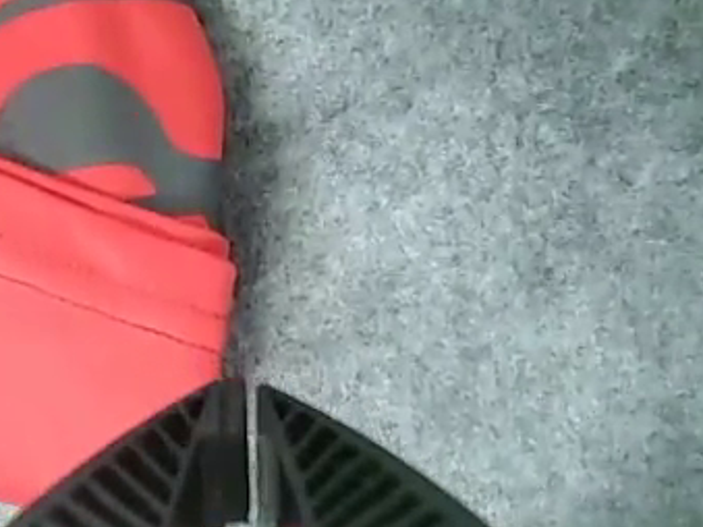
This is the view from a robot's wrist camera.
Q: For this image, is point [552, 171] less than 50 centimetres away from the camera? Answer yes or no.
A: Yes
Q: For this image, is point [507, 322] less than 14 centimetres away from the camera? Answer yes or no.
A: No
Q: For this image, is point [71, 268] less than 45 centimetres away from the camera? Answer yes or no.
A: Yes
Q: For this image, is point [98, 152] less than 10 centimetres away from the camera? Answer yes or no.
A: No
